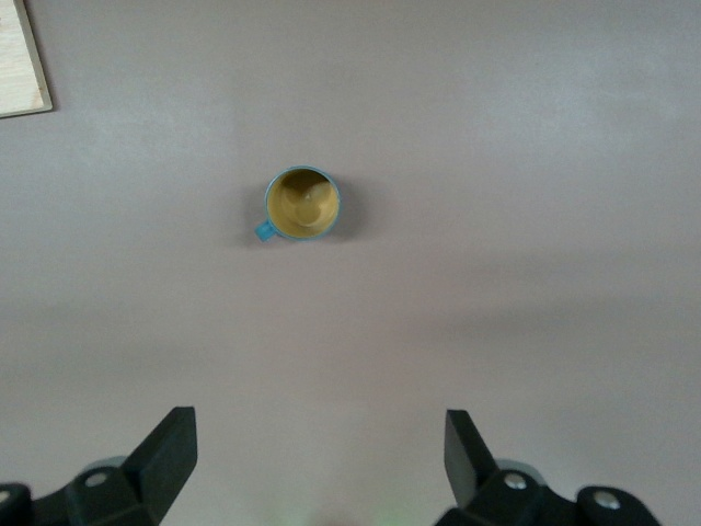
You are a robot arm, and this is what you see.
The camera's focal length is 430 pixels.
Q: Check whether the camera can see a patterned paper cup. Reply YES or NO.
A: NO.
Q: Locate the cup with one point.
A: (300, 205)
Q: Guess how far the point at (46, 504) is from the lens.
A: 10.4 cm.
